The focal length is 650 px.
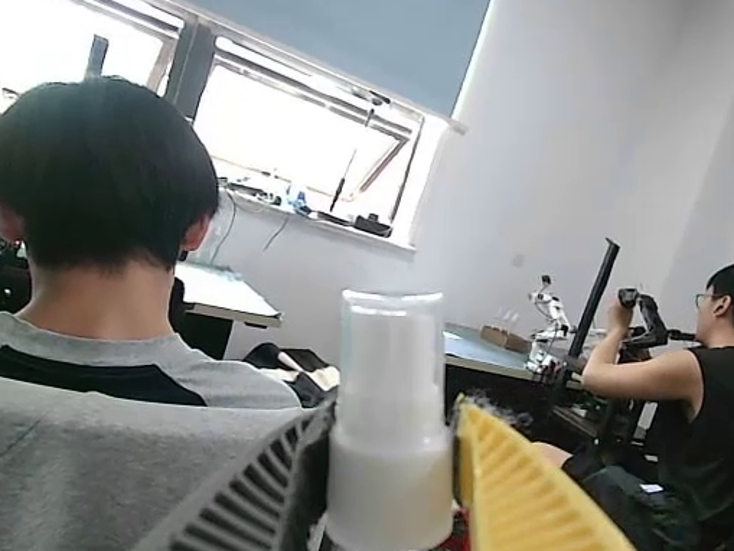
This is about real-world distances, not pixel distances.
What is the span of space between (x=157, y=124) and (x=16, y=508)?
1.049ft

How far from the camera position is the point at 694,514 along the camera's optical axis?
4.528 ft

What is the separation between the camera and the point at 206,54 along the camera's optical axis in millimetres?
2178

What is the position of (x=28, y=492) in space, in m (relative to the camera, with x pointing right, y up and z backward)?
(-0.238, -0.153, -0.472)

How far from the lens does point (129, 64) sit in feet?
6.932

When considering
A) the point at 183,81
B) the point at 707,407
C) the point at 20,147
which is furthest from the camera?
the point at 183,81

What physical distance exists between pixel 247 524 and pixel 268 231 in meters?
2.312

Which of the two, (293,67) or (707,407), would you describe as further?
(293,67)

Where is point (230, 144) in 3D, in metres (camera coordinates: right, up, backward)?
(-0.470, 0.449, -2.287)

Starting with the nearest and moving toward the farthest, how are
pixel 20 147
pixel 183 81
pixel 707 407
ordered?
pixel 20 147, pixel 707 407, pixel 183 81

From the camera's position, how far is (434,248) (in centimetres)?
265.7

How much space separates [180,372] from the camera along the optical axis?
58.7cm

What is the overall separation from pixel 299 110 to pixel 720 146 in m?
1.769

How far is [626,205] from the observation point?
3009 mm

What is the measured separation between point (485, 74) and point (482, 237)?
0.655 meters

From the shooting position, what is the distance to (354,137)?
245.4 centimetres

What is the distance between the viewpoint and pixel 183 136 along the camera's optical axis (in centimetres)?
59.9

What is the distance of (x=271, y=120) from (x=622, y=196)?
66.27 inches

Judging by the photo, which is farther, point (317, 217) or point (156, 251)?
point (317, 217)

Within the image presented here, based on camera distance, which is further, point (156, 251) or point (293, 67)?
point (293, 67)

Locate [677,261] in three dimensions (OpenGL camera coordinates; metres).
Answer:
(1.353, 0.060, -2.775)

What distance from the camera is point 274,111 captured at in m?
2.320
